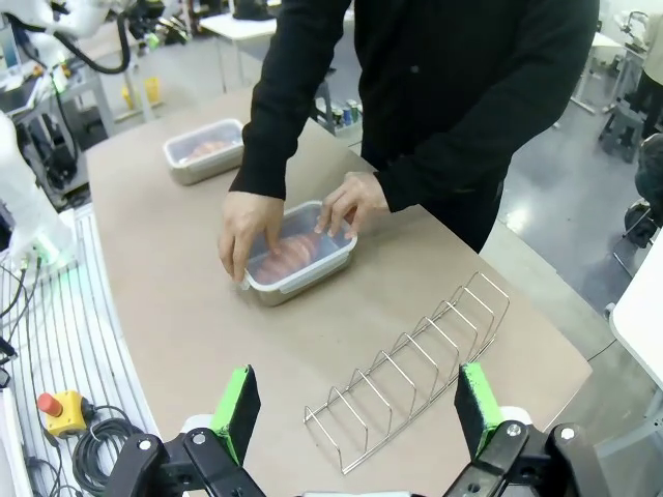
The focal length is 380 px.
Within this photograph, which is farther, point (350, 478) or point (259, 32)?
point (259, 32)

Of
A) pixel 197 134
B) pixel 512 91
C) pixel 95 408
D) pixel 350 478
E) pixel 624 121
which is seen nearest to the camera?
pixel 350 478

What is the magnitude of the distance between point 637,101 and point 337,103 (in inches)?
125.96

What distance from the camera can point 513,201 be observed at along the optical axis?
2101 mm

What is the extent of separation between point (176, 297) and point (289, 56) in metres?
0.438

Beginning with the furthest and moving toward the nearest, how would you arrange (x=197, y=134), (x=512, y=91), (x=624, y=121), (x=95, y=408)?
(x=624, y=121)
(x=197, y=134)
(x=95, y=408)
(x=512, y=91)

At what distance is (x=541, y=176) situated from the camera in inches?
89.73

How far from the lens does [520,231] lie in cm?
193.5

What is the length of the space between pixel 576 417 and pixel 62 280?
1.853 m

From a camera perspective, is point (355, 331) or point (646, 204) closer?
point (355, 331)

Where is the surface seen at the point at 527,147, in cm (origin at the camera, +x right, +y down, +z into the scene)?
(150.5, -84.9, 252.2)

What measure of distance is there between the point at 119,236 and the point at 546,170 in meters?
2.631

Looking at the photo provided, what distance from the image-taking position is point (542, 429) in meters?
0.427

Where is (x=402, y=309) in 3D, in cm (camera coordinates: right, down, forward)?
(11.0, 7.9, 57.2)

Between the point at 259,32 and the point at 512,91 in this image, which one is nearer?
the point at 512,91

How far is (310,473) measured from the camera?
41.0cm

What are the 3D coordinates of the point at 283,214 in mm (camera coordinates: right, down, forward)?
(-76, -68, 587)

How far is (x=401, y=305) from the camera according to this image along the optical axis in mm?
575

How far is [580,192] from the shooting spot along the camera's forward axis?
2.173 meters

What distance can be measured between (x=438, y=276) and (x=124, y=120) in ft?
10.190

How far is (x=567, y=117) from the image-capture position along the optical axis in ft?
9.581

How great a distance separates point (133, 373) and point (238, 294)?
11.38 inches

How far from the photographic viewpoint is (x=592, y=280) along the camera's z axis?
168.3 cm
